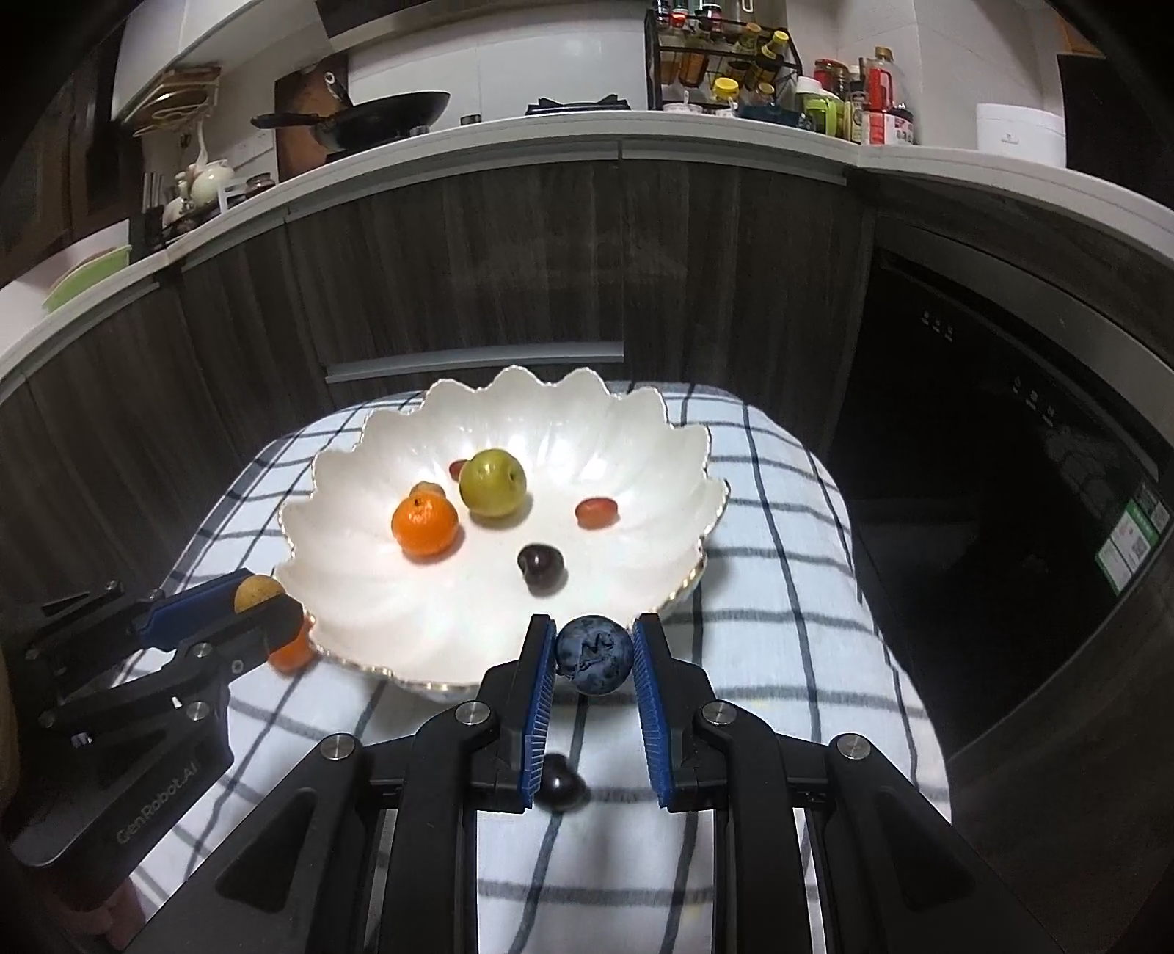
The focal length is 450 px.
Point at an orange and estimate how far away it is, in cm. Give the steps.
Position in the image: (425, 521)
Edges: (424, 492), (424, 556)
Size in the image = 556 - 492 = 64 px
Physical size ≈ 4.2 cm
Distance = focal length · physical size / size in the image = 450 · 4.2 / 64 = 29.5 cm
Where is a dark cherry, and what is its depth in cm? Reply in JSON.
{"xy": [560, 789], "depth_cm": 16.7}
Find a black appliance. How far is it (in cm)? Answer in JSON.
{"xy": [952, 379], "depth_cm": 40.3}
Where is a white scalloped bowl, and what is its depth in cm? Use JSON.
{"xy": [434, 624], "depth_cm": 25.5}
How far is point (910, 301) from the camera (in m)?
0.460
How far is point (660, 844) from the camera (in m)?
0.158
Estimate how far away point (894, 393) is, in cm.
54.3
